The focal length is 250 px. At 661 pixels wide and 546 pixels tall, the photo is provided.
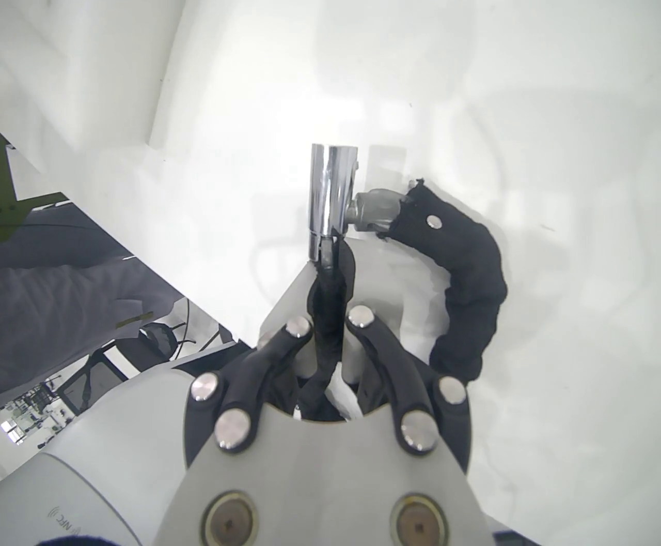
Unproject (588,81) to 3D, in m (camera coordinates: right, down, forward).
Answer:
(0.101, -0.071, 0.087)

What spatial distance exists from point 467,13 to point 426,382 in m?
0.140

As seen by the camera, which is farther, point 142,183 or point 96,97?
point 142,183

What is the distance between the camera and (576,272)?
117 millimetres

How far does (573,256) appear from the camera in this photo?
115 millimetres

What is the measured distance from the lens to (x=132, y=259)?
71.2 cm

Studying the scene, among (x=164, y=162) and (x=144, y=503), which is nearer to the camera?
(x=164, y=162)

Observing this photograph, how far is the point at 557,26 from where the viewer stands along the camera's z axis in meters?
0.083

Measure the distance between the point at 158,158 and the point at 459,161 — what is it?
0.213 meters

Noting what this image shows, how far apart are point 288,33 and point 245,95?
0.132 feet

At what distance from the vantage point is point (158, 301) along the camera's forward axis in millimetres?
757

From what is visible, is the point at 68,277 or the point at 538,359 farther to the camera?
the point at 68,277

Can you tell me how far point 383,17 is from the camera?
10.3 cm

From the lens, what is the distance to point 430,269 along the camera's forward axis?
0.472ft

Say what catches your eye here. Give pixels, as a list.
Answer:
- metal cylinder (330, 197)

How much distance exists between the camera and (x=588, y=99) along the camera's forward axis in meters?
0.089

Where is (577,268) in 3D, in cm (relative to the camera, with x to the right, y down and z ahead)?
(12.1, 0.3, 11.6)

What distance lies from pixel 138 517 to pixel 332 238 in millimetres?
409
